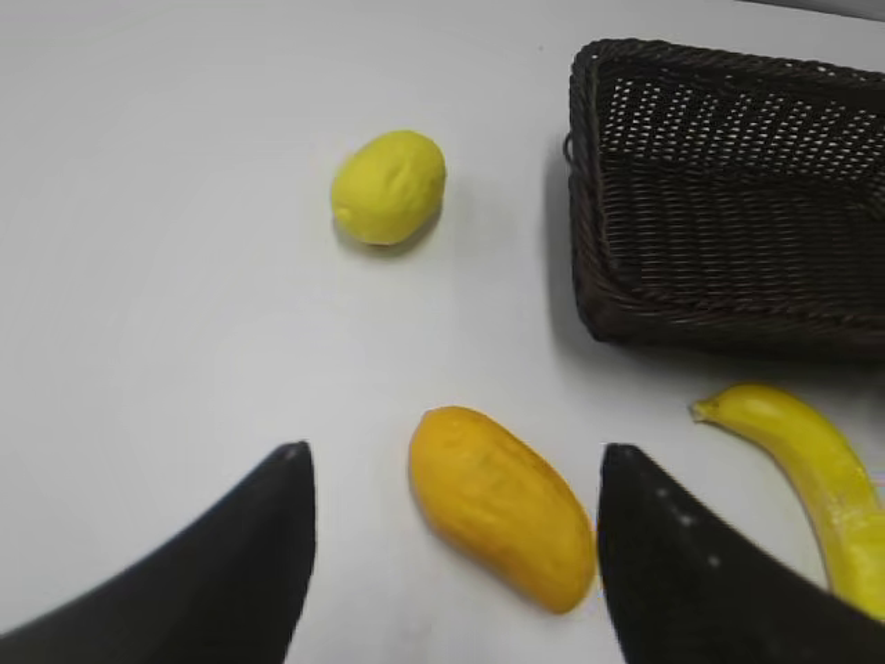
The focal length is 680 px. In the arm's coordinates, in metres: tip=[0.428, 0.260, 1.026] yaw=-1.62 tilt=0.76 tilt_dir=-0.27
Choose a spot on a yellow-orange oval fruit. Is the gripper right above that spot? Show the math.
Yellow-orange oval fruit: at (501, 508)
Spot straight below the gripper: (345, 553)
Gap right in the image ~ 0.072 m
Gap up in the image ~ 0.021 m
Image right, in the arm's axes = (cos(yaw), sin(yaw)) = (cos(-1.62), sin(-1.62)) = (-0.049, -0.999)
Image up, in the arm's axes = (-sin(yaw), cos(yaw)) = (0.999, -0.049)
Move = gap right * image right + gap up * image up = 0.072 * (-0.049, -0.999) + 0.021 * (0.999, -0.049) = (0.017, -0.073) m
Goal = tip + move = (0.428, 0.260) + (0.017, -0.073) = (0.445, 0.187) m
Distance to move = sqrt(0.017**2 + (-0.073)**2) = 0.075 m
Lined up (within 0.02 m)? 0.075 >= 0.02, so no
